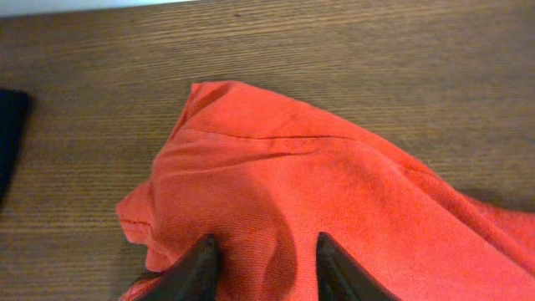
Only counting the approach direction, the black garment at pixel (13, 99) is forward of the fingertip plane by 9.7 cm.
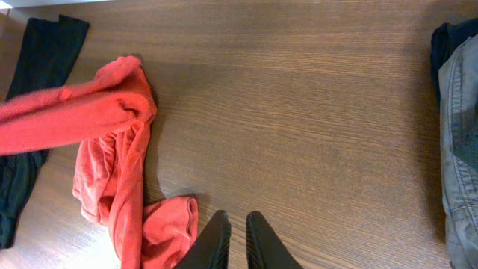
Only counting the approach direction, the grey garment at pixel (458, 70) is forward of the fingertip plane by 17.3 cm.
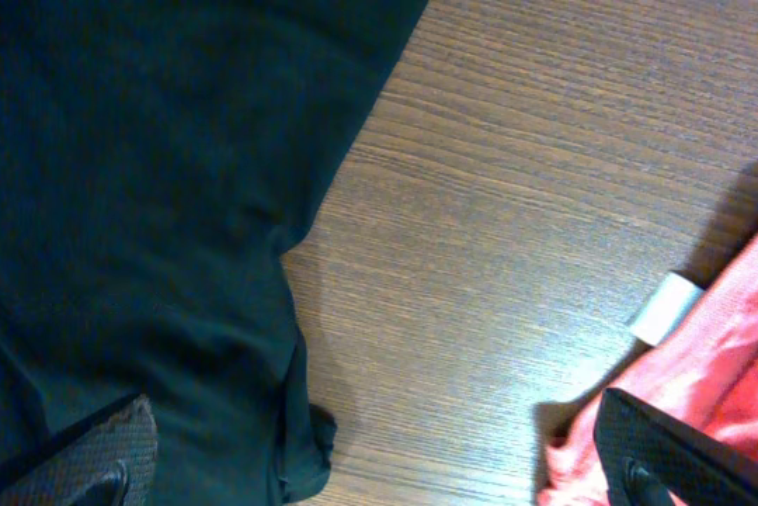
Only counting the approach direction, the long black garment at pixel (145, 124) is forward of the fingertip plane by 12.6 cm.
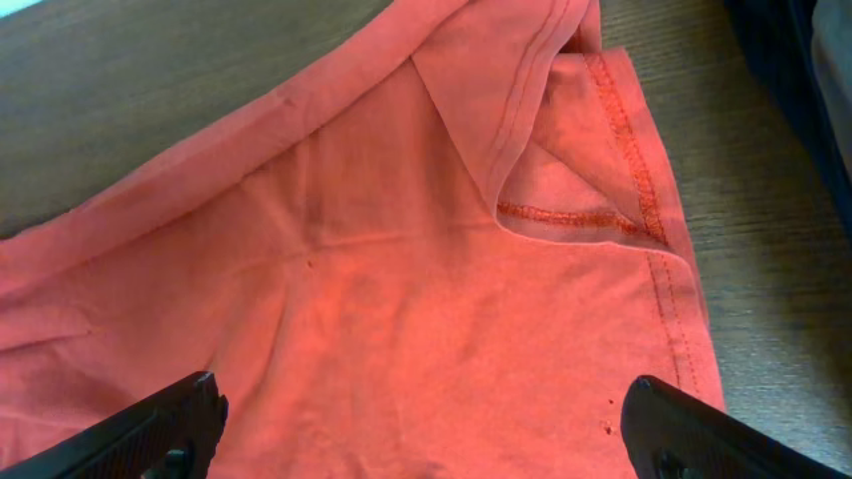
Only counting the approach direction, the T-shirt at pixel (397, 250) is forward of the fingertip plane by 11.3 cm.
